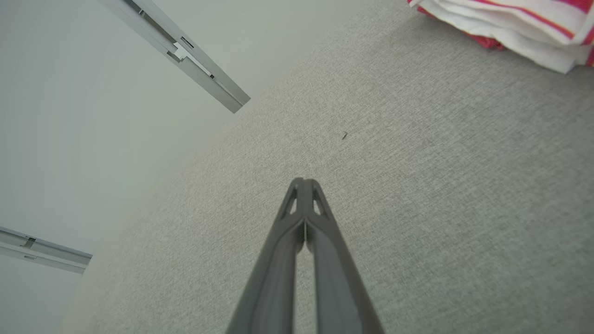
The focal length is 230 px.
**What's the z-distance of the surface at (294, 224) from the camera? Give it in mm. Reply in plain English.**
I'd say 77 mm.

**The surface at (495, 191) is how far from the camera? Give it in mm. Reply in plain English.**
Looks like 115 mm.

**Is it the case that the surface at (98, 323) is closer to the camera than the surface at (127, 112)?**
Yes

